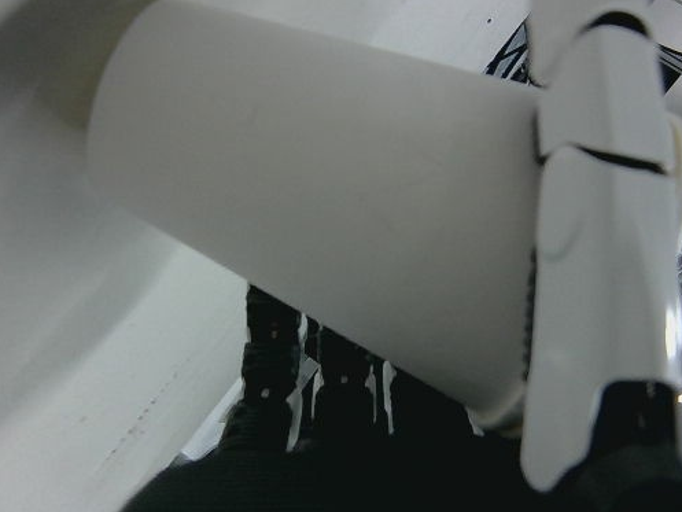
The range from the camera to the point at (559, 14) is 10 centimeters.
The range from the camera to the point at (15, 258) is 16 centimeters.
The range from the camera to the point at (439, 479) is 9 centimeters.
